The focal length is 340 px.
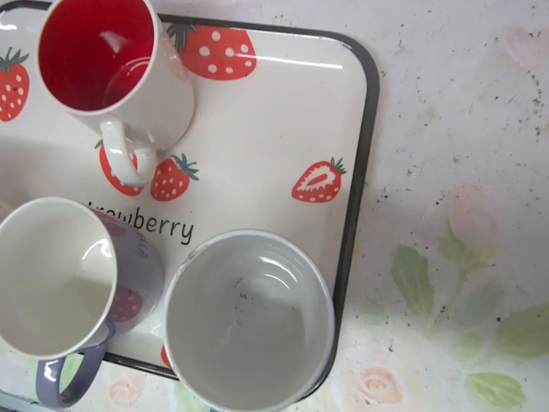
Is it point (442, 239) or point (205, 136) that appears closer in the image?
point (442, 239)

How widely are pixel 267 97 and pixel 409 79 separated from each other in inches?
4.45

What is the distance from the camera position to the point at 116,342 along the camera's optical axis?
25.5cm

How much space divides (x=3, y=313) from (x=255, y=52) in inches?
9.95

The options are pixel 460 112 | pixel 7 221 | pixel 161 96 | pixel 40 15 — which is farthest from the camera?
pixel 40 15

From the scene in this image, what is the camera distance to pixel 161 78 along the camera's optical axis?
0.739 ft

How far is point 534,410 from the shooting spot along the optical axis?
23.8cm

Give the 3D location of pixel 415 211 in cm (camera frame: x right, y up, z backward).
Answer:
(10.6, -0.6, -26.9)

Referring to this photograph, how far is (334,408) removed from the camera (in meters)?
0.244

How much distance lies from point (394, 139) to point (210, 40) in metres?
0.169

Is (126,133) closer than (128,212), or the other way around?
(126,133)

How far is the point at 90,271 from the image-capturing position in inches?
10.48

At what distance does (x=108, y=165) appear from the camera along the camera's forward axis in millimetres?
289

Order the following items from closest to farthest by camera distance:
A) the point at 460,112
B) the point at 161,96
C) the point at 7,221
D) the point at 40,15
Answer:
1. the point at 7,221
2. the point at 161,96
3. the point at 460,112
4. the point at 40,15

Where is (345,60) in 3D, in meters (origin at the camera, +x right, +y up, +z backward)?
(0.053, 0.104, -0.282)

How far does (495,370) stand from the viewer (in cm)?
24.4

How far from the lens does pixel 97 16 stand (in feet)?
0.792

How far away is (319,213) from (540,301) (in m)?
0.166

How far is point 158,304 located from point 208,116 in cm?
15.1

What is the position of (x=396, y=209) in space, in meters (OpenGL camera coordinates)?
(0.092, -0.004, -0.270)

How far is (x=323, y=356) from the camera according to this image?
5.94 inches

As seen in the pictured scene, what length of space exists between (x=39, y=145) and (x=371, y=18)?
303mm

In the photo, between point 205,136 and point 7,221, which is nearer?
point 7,221
